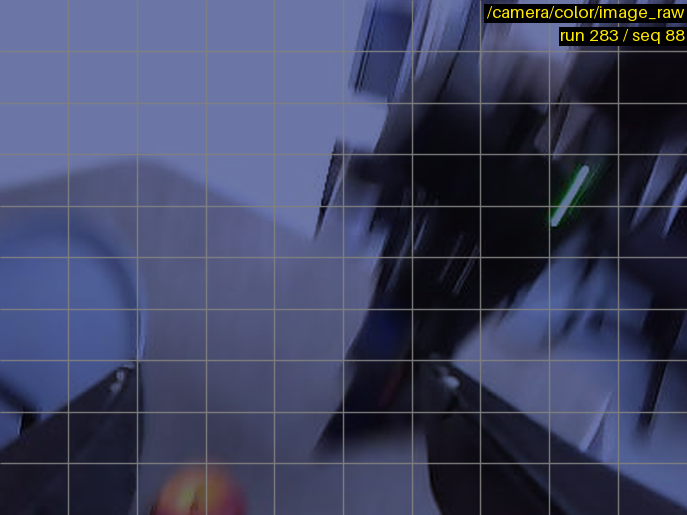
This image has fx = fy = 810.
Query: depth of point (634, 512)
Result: Around 0.087 m.
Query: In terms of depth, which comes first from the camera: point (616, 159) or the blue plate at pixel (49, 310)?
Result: Point (616, 159).
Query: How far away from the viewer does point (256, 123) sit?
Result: Around 1.518 m.
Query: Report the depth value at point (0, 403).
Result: Around 0.622 m.
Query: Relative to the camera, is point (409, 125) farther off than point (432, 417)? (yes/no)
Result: Yes.
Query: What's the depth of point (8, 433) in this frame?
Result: Around 0.646 m.
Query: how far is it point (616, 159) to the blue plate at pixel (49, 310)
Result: Around 0.481 m.
